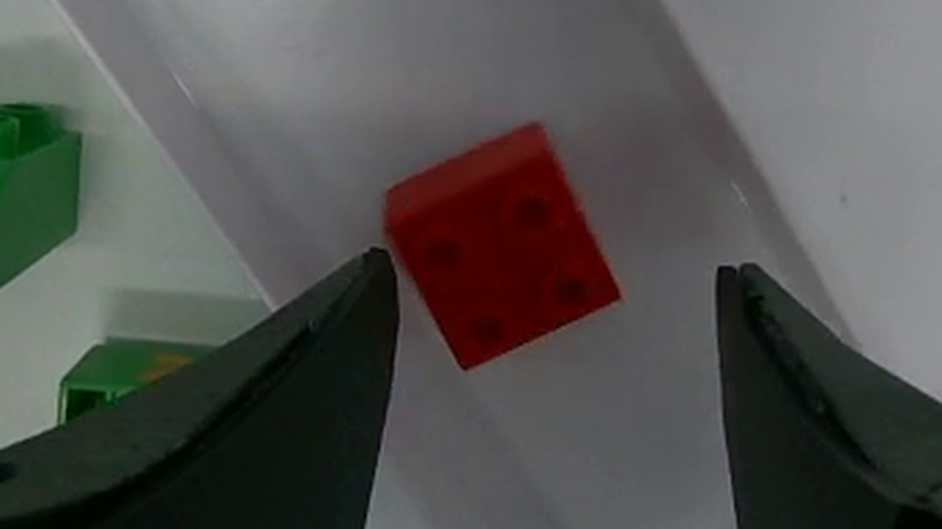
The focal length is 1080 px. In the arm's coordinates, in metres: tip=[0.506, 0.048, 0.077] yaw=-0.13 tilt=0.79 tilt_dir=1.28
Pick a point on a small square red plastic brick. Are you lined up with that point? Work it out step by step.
Small square red plastic brick: pixel (502, 245)
Spot straight below the gripper: (532, 236)
Gap right in the image ≈ -0.005 m
Gap up in the image ≈ -0.002 m
Image right, in the arm's axes = (cos(yaw), sin(yaw)) = (cos(-0.13), sin(-0.13)) = (0.992, -0.130)
Image up, in the arm's axes = (-sin(yaw), cos(yaw)) = (0.130, 0.992)
Move = gap right × image right + gap up × image up = -0.005 × (0.992, -0.130) + (-0.002) × (0.130, 0.992) = (-0.005, -0.001) m
Goal = tip + move = (0.506, 0.048) + (-0.005, -0.001) = (0.501, 0.047) m
Distance to move = √((-0.005)² + (-0.001)²) = 0.005 m
Lined up (within 0.02 m)? 0.005 < 0.02, so yes
